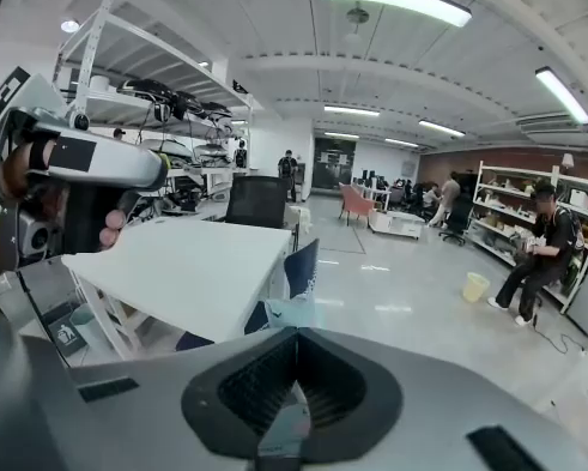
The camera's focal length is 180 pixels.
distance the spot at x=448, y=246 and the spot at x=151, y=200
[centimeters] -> 471.9 centimeters.
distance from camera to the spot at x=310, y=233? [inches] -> 126.5 inches.
